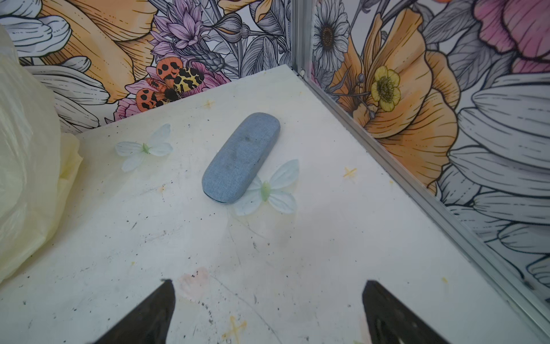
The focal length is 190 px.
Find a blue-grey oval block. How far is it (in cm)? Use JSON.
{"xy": [230, 173], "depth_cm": 25.6}
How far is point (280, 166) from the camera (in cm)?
29.6
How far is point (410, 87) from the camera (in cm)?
27.2
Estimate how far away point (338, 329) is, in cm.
18.5
